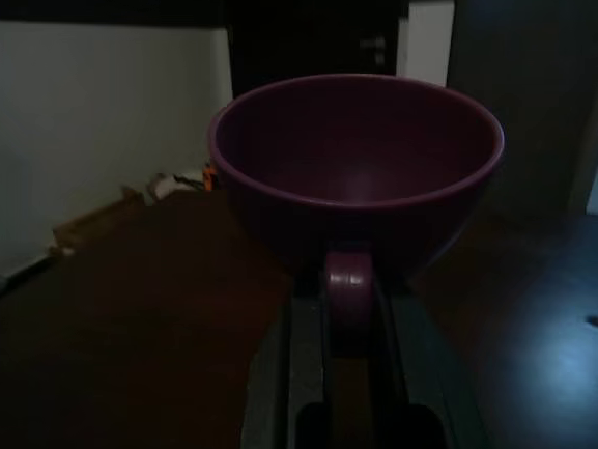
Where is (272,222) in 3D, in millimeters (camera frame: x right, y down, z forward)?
(-7, -1, 110)

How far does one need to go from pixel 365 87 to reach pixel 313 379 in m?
0.129

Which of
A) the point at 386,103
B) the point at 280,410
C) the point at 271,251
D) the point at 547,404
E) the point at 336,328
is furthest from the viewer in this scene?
the point at 547,404

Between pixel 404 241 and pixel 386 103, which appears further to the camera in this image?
pixel 386 103

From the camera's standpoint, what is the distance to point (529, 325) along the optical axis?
0.326m

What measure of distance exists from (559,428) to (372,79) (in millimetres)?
227

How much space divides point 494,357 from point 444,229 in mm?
231

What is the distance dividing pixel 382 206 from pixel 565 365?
0.270 meters

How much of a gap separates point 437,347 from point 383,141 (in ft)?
0.355

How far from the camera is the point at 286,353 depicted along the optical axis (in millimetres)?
77

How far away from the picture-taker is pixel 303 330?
79 mm

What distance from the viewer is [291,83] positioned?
0.551 feet

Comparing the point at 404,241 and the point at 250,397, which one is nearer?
the point at 250,397

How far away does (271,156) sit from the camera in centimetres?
17.0

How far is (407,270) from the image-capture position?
0.392 feet

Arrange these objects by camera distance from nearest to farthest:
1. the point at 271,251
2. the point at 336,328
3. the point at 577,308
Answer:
the point at 336,328
the point at 271,251
the point at 577,308

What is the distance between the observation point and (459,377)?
7.4cm

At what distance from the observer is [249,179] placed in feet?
0.351

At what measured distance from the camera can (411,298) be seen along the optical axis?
0.088 m

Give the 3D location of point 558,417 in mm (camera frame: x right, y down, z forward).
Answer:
(154, 114, 251)

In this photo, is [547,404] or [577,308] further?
[577,308]

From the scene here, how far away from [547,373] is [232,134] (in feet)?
0.876

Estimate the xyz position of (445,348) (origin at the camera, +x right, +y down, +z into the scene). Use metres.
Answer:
(0.027, 0.023, 0.078)
